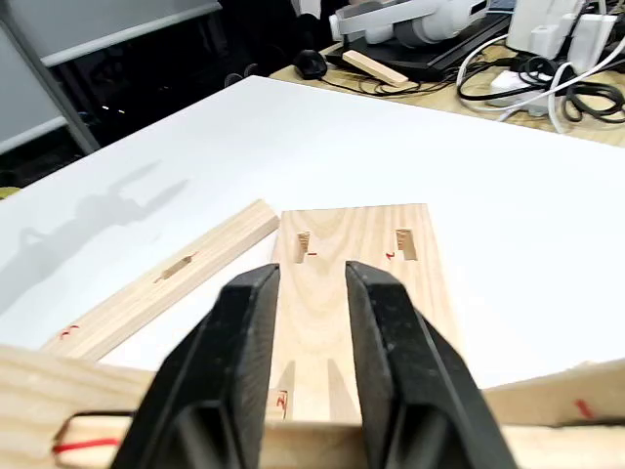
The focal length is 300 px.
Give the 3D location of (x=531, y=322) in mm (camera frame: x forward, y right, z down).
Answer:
(197, 146, 47)

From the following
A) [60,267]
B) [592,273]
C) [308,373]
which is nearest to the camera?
[308,373]

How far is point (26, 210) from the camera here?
42.0cm

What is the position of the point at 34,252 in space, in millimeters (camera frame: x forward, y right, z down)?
(353, -333, 1)

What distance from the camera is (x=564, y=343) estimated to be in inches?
7.31

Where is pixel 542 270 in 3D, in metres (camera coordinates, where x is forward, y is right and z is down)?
(0.220, 0.170, 0.014)

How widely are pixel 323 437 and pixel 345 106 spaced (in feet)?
1.544

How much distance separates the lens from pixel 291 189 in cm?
34.1

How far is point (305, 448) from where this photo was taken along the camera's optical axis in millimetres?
70

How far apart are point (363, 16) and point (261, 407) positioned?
0.714 metres

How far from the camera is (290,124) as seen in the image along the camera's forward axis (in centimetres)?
44.5

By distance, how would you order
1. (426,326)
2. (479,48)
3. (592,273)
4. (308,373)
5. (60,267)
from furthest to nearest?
(479,48), (60,267), (592,273), (308,373), (426,326)

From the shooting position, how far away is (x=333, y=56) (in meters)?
0.623

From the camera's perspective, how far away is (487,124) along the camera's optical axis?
354mm

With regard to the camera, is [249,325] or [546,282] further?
[546,282]

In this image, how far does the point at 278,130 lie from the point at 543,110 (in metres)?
0.344

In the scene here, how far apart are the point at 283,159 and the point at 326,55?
405mm

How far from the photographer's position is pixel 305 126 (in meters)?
0.432

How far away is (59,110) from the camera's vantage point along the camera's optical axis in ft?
3.703

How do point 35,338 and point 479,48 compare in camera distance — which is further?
point 479,48

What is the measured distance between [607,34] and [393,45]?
0.330m

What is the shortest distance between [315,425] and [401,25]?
679 millimetres

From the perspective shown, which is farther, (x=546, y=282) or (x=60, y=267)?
(x=60, y=267)
